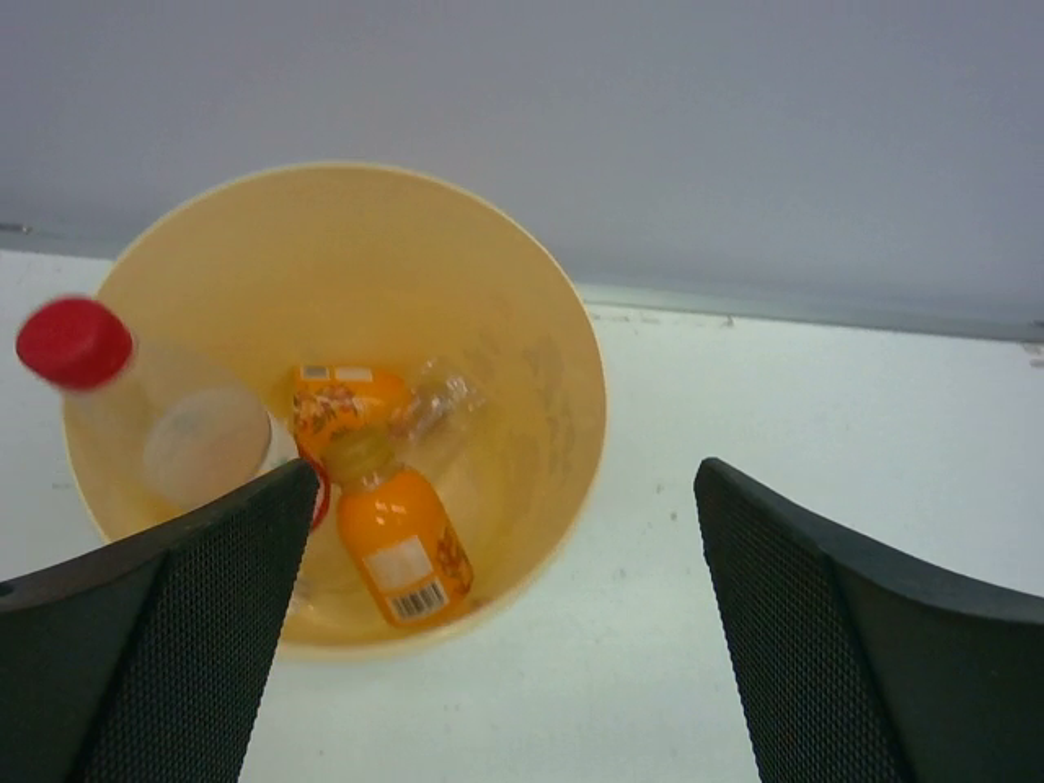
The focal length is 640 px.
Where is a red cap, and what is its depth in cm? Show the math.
Position in the image: (75, 343)
Edge pixels: (39, 309), (109, 379)
Size in the image = √((109 − 39)² + (379 − 309)²) = 99 px
Actual size ≈ 3.2 cm
Distance from the camera = focal length × actual size ÷ size in the image = 640 × 3.2 ÷ 99 = 20.7 cm
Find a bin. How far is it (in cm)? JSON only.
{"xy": [547, 367], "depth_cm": 36.8}
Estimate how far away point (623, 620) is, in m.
0.510
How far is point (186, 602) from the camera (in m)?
0.095
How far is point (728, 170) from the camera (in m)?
0.503
